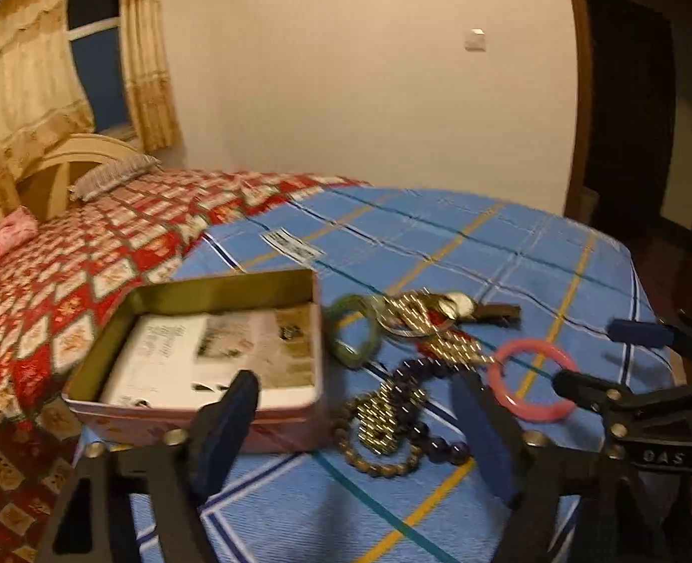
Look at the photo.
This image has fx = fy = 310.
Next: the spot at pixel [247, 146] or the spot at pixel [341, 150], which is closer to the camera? the spot at pixel [341, 150]
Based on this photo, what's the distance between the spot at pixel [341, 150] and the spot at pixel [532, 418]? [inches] 66.8 in
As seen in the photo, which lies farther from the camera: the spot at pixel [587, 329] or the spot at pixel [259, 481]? the spot at pixel [587, 329]
